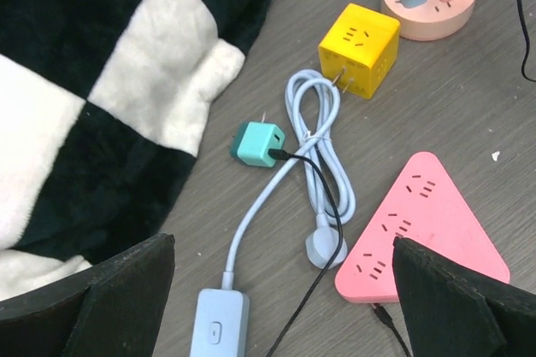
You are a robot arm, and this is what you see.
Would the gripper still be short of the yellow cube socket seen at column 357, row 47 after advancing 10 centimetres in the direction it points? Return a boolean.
true

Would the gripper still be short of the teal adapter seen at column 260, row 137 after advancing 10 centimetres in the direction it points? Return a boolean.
true

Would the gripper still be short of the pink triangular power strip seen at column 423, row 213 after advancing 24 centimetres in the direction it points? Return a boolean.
false

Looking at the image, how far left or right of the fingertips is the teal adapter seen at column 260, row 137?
0.026 metres to the left, approximately.

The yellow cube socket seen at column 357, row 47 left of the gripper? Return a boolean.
false

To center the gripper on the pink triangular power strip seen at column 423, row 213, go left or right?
Going by the photo, right.

